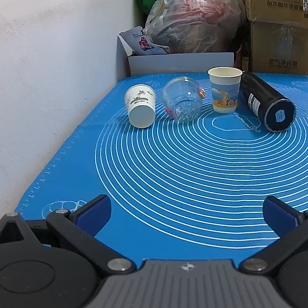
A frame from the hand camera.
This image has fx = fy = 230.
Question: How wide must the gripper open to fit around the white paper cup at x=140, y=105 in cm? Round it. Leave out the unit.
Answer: 6

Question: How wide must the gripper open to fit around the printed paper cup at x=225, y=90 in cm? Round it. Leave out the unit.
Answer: 6

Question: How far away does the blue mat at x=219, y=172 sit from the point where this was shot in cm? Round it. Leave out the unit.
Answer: 33

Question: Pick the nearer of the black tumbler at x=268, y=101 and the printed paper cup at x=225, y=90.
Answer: black tumbler

